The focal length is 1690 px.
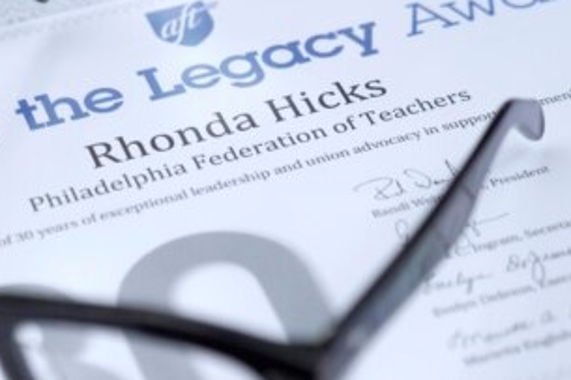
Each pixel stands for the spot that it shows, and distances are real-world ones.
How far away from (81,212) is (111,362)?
4cm

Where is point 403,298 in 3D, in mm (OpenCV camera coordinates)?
(24, 22, 340)

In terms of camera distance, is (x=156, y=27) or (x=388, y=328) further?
(x=156, y=27)

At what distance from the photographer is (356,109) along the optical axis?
411 millimetres

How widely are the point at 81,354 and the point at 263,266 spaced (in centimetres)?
5

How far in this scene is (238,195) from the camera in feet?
1.28

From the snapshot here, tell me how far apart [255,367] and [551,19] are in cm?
17

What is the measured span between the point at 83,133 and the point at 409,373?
0.10 metres

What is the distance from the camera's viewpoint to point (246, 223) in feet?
1.26

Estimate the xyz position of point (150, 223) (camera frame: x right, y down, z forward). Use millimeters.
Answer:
(-30, 8, 382)

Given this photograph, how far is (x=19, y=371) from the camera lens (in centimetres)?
33

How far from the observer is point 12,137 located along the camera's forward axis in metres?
0.40

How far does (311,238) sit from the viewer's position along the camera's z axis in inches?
15.0

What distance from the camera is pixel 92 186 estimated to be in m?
0.39

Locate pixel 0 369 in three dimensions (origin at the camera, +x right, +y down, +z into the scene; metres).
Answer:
(-0.06, 0.04, 0.34)

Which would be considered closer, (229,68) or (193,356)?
(193,356)

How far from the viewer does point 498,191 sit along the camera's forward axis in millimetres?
391

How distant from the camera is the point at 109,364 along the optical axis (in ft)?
1.17

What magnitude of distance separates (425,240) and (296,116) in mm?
73
